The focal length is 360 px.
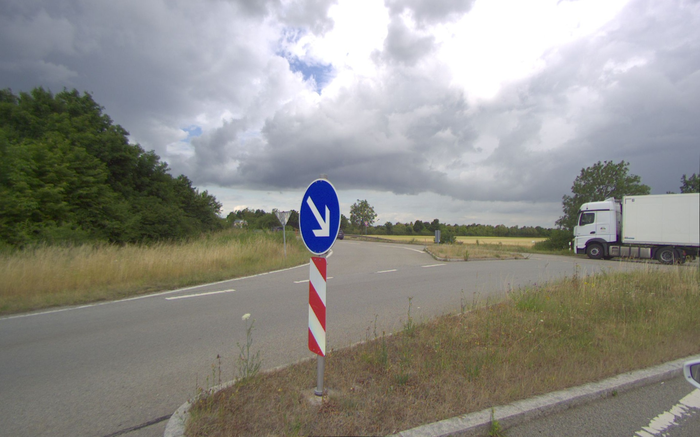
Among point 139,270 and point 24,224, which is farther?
point 24,224

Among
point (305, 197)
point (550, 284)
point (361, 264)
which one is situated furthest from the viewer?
point (361, 264)

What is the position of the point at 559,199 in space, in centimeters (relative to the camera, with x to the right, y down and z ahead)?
(2131, -218, 3692)

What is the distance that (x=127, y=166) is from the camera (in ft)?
83.1

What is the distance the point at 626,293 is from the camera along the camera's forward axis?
23.1ft

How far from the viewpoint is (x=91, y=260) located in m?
10.5

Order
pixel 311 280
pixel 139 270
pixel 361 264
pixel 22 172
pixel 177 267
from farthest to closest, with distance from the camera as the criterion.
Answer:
pixel 22 172, pixel 361 264, pixel 177 267, pixel 139 270, pixel 311 280

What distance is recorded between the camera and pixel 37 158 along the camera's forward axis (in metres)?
18.9

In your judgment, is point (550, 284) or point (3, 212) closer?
point (550, 284)

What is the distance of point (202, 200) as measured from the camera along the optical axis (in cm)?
3549

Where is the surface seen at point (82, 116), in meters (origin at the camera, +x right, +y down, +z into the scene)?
(-16.98, -6.35, 22.58)

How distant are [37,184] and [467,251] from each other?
21.8 m

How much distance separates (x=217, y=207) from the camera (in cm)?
4049

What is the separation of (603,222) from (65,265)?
28313mm

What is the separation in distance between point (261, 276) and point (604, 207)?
23340 millimetres

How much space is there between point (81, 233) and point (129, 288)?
1125cm

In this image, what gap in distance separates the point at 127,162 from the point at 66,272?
54.3 ft

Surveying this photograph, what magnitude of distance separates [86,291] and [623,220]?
92.0ft

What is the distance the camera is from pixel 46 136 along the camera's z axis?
19.9 m

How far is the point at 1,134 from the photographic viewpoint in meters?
17.7

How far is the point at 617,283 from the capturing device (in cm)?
841

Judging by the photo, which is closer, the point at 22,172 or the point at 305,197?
the point at 305,197

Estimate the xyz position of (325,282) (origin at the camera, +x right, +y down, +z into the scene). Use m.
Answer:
(-0.71, 1.54, 9.37)
